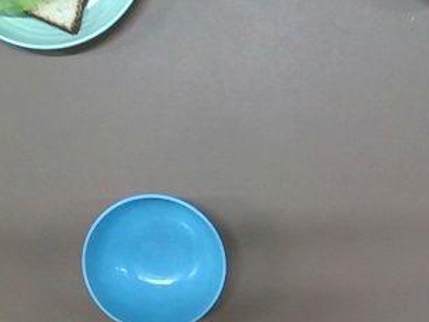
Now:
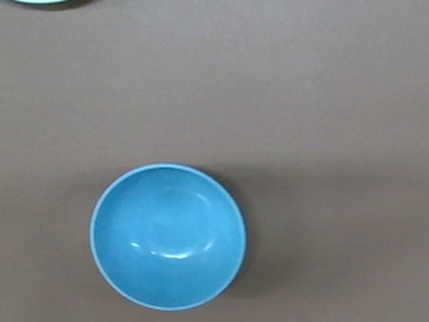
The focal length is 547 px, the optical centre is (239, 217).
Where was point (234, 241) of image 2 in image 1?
[216, 268]
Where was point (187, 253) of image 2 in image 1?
[173, 279]
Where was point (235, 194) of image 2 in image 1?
[218, 225]
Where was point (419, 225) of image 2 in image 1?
[392, 257]
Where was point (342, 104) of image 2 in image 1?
[318, 143]
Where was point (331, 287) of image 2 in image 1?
[309, 315]
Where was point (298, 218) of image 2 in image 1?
[278, 249]
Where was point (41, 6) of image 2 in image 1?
[45, 51]
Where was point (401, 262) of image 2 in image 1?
[375, 292]
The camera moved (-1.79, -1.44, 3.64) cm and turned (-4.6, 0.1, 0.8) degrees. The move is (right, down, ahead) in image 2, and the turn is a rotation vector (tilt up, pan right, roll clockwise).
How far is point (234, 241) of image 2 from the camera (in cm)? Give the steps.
In image 1: (216, 268)
Lens distortion: small
With the camera's turn undone = (216, 268) rotated by (4.6, -0.1, -0.8) degrees = (216, 224)
Disparity in x = 216 − 234 = -18 px
Pixels from centre = 216 − 239 = -23 px
Depth = (focal length × move right − pixels from centre × move ahead) ÷ disparity = (547 × (-1.79) − (-23) × 3.64) ÷ (-18) = (-979.13 − (-83.72)) ÷ (-18) = -895.41 ÷ (-18) = 49.7 cm
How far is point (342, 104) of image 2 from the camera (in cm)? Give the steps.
In image 1: (318, 143)
Lens distortion: small
With the camera's turn undone = (318, 143) rotated by (4.6, -0.1, -0.8) degrees = (317, 97)
Disparity in x = 317 − 342 = -25 px
Pixels from centre = 317 − 239 = 78 px
Depth = (focal length × move right − pixels from centre × move ahead) ÷ disparity = (547 × (-1.79) − 78 × 3.64) ÷ (-25) = (-979.13 − 283.92) ÷ (-25) = -1263.05 ÷ (-25) = 50.5 cm
